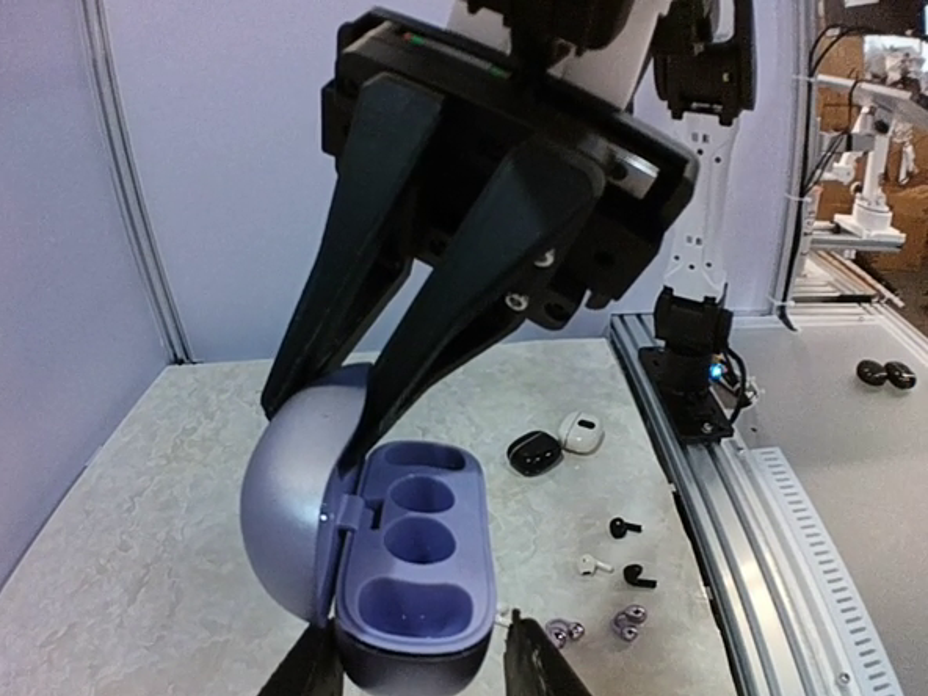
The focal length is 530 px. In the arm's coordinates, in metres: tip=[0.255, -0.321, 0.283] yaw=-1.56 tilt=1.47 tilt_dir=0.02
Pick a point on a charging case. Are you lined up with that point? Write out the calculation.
Charging case: at (383, 540)
Spot straight below the gripper: (423, 644)
Gap right in the image ≈ -0.006 m
Gap up in the image ≈ 0.011 m
Image right, in the arm's axes = (cos(yaw), sin(yaw)) = (cos(-1.56), sin(-1.56)) = (0.011, -1.000)
Image up, in the arm's axes = (-sin(yaw), cos(yaw)) = (1.000, 0.011)
Move = gap right * image right + gap up * image up = -0.006 * (0.011, -1.000) + 0.011 * (1.000, 0.011) = (0.011, 0.006) m
Goal = tip + move = (0.255, -0.321) + (0.011, 0.006) = (0.266, -0.315) m
Length of the move = sqrt(0.011^2 + 0.006^2) = 0.013 m
Lined up (within 0.02 m)? 0.013 < 0.02, so yes
